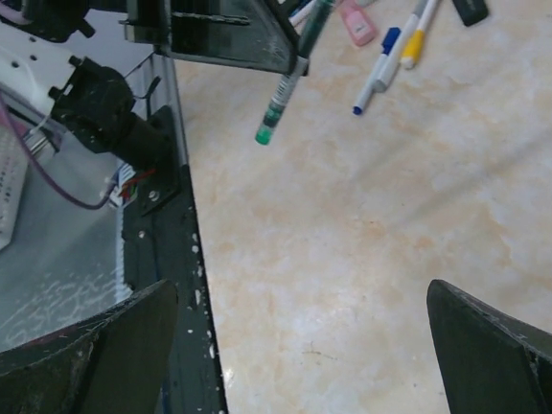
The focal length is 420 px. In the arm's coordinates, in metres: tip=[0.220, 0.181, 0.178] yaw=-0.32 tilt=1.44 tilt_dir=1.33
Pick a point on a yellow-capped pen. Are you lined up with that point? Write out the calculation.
Yellow-capped pen: pixel (410, 57)
Spot straight below the gripper: (430, 379)
Gap right in the picture ≈ 0.030 m, ignoring height (the point only appears left of the landing spot because of the viewpoint)
Gap up in the picture ≈ 0.295 m
Picture right, in the arm's axes = (cos(yaw), sin(yaw)) = (cos(-0.32), sin(-0.32)) = (0.949, -0.315)
Picture up, in the arm's axes = (-sin(yaw), cos(yaw)) = (0.315, 0.949)
Move = gap right × picture right + gap up × picture up = 0.030 × (0.949, -0.315) + 0.295 × (0.315, 0.949) = (0.121, 0.271) m
Target = tip + move = (0.220, 0.181) + (0.121, 0.271) = (0.341, 0.452) m
Distance to move = √(0.121² + 0.271²) = 0.297 m
Lined up (within 0.02 m)? 0.297 ≥ 0.02, so no
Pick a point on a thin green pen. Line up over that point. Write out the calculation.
Thin green pen: pixel (317, 19)
Spot straight below the gripper: (430, 379)
Gap right in the picture ≈ 0.014 m, ignoring height (the point only appears left of the landing spot because of the viewpoint)
Gap up in the picture ≈ 0.137 m
Picture right, in the arm's axes = (cos(yaw), sin(yaw)) = (cos(-0.32), sin(-0.32)) = (0.949, -0.315)
Picture up, in the arm's axes = (-sin(yaw), cos(yaw)) = (0.315, 0.949)
Move = gap right × picture right + gap up × picture up = 0.014 × (0.949, -0.315) + 0.137 × (0.315, 0.949) = (0.056, 0.126) m
Target = tip + move = (0.220, 0.181) + (0.056, 0.126) = (0.276, 0.307) m
Distance to move = √(0.056² + 0.126²) = 0.138 m
Lined up to begin with (within 0.02 m)? 0.138 ≥ 0.02, so no
